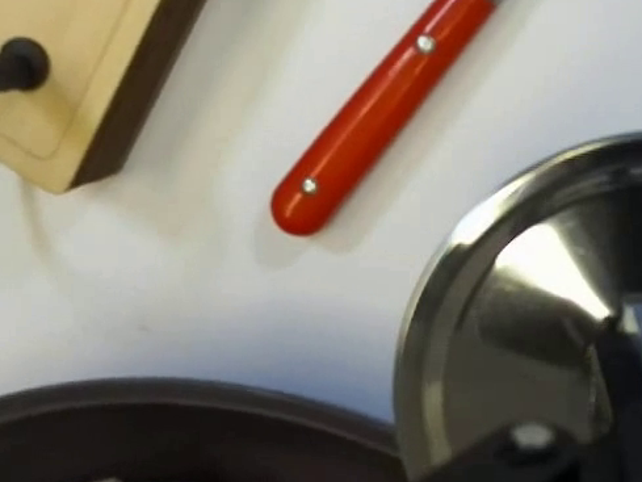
Depth to the spot at pixel (582,187), please. [centimetres]
Answer:
17.2 cm
How far do you reckon the spot at pixel (419,380) is from the spot at pixel (582,187) in centimetres?
Answer:
4.9 cm
Compute the depth of the spot at pixel (591,376) in camera coordinates. [centimetres]
Answer:
16.2 cm
the depth at the spot at pixel (45,68) in centimetres?
Answer:
27.4 cm
Depth order question: does the spot at pixel (419,380) come after the spot at pixel (145,143) going away from the camera?
Answer:
No
What's the difference between how far the spot at pixel (389,154) is and how far the spot at pixel (637,167) is from the camera in centimetres?
Answer:
10.9 cm
Using depth, how far is the spot at pixel (637,167) from the spot at pixel (591,376) in centimetres?
Answer:
3.9 cm
